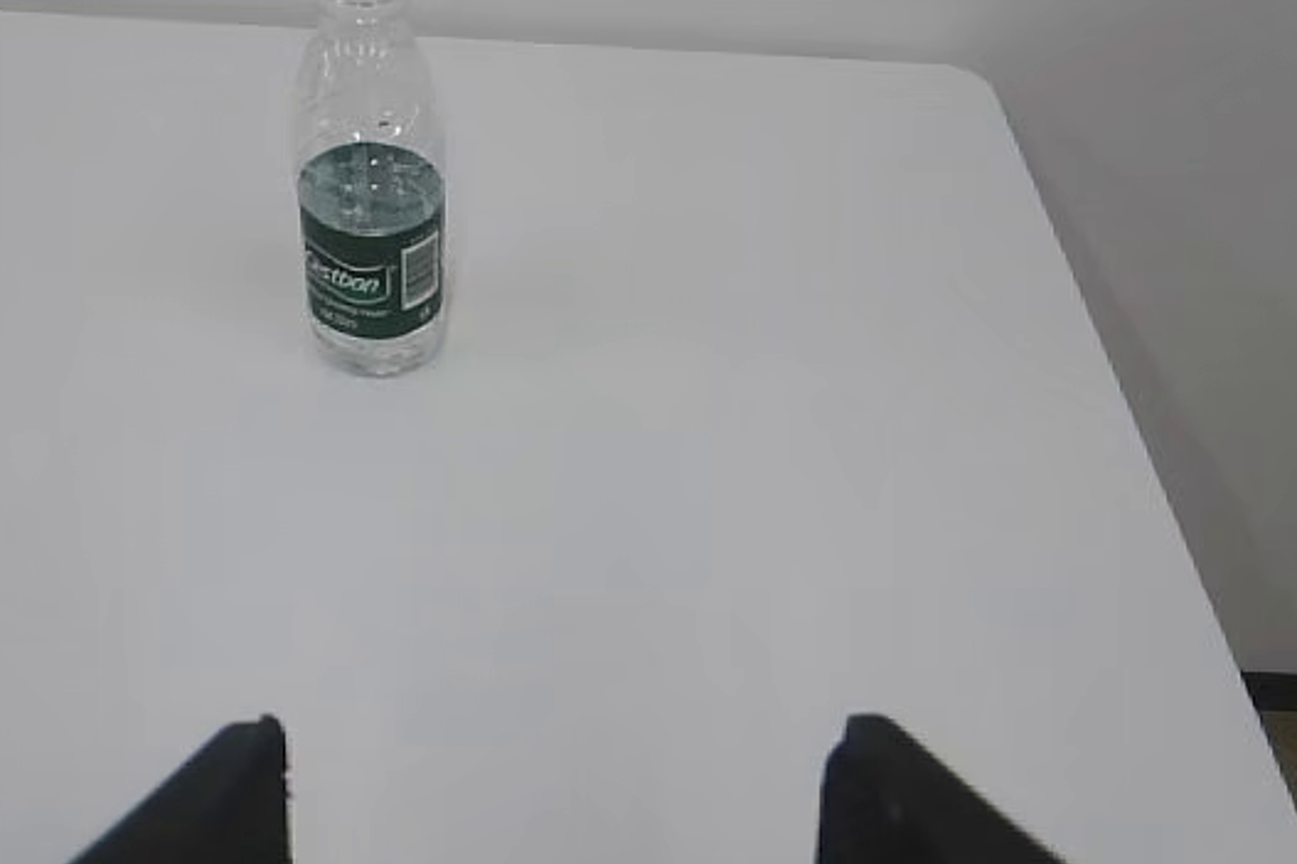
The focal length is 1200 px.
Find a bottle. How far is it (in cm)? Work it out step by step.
Location: (370, 193)
Endpoints: (294, 167), (446, 167)
Apparent size = 446 - 294 = 152 px
Actual size ≈ 5.7 cm
Depth = focal length * actual size / apparent size = 1200 * 5.7 / 152 = 45.0 cm
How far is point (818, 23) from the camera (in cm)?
71.6
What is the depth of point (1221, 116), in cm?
72.1
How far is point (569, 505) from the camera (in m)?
0.481
